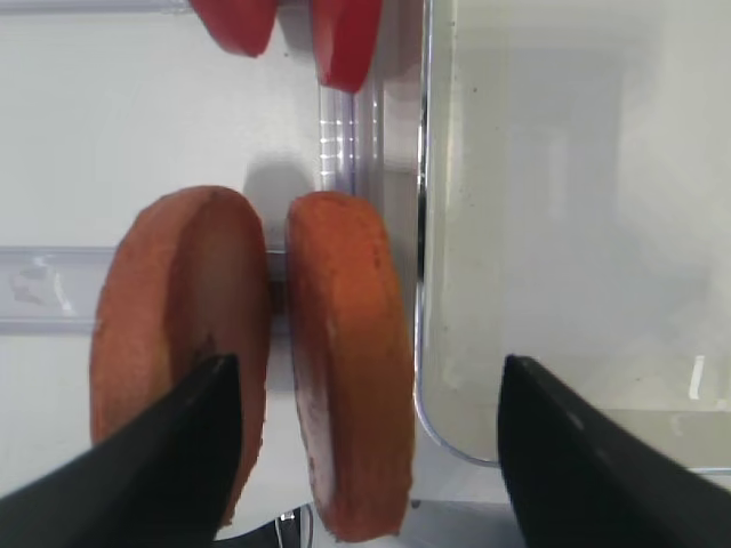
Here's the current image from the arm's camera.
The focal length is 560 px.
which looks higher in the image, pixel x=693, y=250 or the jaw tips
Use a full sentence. Pixel x=693, y=250 is higher in the image.
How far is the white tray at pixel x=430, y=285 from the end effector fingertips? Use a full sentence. The straight-line distance between the gripper tips and the white tray at pixel x=430, y=285 is 8.7 cm.
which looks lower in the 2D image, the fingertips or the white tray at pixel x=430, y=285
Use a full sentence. In the 2D image, the fingertips appear lower than the white tray at pixel x=430, y=285.
